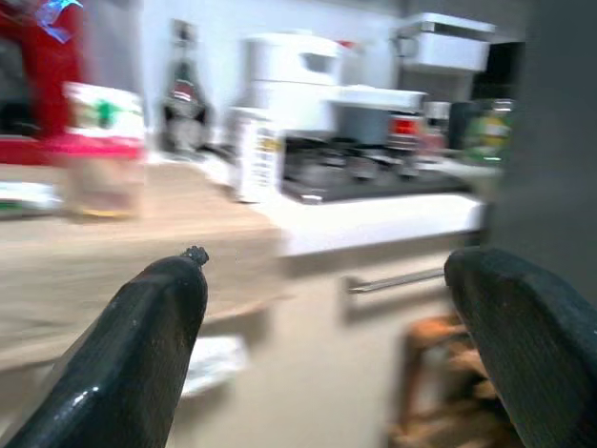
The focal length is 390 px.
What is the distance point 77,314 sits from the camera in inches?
11.78

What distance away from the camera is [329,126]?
74.4 centimetres

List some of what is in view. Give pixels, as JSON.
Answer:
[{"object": "white appliance", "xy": [278, 59]}]

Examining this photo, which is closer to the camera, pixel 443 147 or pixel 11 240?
pixel 11 240

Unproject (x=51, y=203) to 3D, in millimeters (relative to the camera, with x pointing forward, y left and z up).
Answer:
(342, 218, 18)

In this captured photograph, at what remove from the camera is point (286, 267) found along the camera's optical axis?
1.337 ft

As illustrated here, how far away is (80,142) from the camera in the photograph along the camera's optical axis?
0.339 meters

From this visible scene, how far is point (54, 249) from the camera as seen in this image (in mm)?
289

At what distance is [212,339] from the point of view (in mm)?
366

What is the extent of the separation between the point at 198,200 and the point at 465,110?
0.689 metres

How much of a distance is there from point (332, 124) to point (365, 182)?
11.42 inches

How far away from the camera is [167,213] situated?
0.373 metres

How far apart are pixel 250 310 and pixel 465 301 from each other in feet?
0.973

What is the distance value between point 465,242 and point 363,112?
0.425m

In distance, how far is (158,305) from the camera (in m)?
0.070

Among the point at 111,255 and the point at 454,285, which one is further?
the point at 111,255

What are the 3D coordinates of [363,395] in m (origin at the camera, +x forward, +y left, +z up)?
(0.534, -0.090, -0.237)

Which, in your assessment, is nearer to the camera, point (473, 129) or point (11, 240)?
point (11, 240)
